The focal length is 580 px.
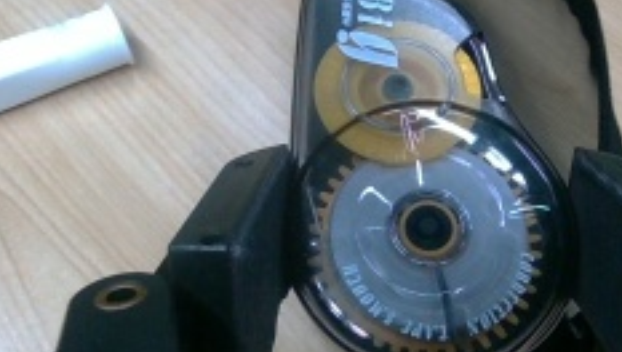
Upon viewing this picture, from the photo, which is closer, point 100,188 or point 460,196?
point 460,196

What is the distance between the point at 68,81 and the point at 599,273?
224 millimetres

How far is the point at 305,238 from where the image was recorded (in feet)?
0.301

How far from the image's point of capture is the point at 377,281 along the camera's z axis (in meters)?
0.088

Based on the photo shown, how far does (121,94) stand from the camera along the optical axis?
25.4 cm

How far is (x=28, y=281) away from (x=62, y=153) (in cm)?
5.3

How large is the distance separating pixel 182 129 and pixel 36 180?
0.057 metres

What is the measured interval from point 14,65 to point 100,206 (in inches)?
2.55

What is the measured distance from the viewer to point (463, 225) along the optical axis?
0.087m

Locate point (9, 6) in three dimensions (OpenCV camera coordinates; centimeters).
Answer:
(-13.6, -7.7, 27.5)

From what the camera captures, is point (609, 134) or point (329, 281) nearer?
point (329, 281)

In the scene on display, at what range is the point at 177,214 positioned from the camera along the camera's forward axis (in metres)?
0.227

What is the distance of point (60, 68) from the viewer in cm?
24.1

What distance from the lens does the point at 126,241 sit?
0.723 feet

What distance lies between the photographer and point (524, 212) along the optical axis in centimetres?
8.6

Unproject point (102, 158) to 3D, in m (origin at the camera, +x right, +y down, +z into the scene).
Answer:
(-0.081, -0.007, 0.238)

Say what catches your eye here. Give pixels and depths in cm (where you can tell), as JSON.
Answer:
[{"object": "open black pouch", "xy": [527, 9], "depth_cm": 22.5}, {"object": "clear correction-tape dispenser", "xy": [420, 209]}]
